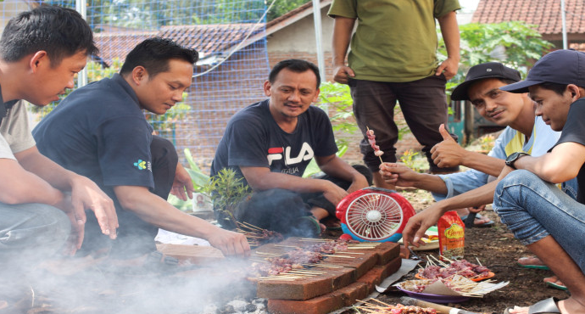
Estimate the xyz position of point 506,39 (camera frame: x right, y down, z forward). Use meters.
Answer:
(5.18, -2.84, 13.88)

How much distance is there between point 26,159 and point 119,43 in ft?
31.0

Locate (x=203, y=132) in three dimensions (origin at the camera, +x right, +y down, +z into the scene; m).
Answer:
(-1.77, -0.48, 11.57)

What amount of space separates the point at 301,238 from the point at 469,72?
1.77 meters

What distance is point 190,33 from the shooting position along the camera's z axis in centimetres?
1355

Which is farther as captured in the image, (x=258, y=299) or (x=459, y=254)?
(x=459, y=254)

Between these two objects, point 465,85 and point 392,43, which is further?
point 392,43

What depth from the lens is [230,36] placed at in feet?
41.2

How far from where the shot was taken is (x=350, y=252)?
3.81 meters

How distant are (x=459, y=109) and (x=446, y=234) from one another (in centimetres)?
1527

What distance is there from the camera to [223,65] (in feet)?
42.6

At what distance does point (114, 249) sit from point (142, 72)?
1143mm

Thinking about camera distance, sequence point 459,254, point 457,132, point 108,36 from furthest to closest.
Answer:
point 457,132 → point 108,36 → point 459,254

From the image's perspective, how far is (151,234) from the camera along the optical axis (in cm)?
391

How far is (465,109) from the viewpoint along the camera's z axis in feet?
59.4

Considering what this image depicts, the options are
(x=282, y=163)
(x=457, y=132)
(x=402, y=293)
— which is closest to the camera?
(x=402, y=293)

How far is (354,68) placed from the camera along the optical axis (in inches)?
217

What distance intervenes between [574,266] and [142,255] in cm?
254

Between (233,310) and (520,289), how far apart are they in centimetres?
176

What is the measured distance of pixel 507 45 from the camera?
1435cm

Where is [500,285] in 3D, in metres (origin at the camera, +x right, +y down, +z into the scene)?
(1.19, 0.73, 3.30)

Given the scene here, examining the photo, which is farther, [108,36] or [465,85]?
[108,36]

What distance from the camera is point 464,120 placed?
59.3 feet
